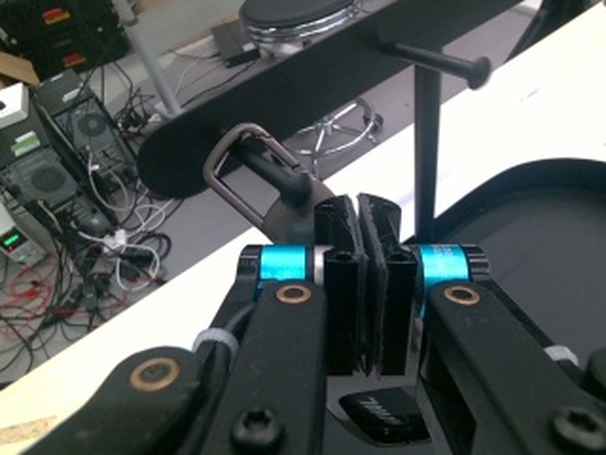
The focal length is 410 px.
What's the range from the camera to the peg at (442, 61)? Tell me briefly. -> Somewhere near 12.9 centimetres.
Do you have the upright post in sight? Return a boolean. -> True
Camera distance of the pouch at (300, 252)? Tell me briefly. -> No pouch in view, so I can't say.
